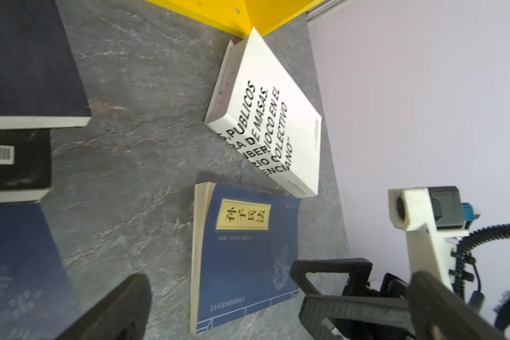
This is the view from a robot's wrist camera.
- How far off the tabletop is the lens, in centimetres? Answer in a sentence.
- The camera is at 23.4 centimetres.
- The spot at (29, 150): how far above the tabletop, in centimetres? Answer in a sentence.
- It's 3.6 centimetres up.
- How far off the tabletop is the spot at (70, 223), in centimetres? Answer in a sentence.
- Its height is 0.0 centimetres.
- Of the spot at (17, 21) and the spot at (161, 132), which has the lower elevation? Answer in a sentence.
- The spot at (161, 132) is lower.
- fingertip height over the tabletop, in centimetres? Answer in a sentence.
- I'd estimate 17.1 centimetres.
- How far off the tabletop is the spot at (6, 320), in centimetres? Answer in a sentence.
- It's 1.8 centimetres up.
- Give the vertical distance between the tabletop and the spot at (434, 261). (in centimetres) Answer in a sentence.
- It's 20.7 centimetres up.
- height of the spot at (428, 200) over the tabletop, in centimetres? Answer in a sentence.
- Its height is 21.3 centimetres.
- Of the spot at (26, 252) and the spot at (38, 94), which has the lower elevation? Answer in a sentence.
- The spot at (26, 252) is lower.
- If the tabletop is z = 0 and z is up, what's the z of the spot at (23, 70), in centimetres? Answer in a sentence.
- It's 4.4 centimetres up.
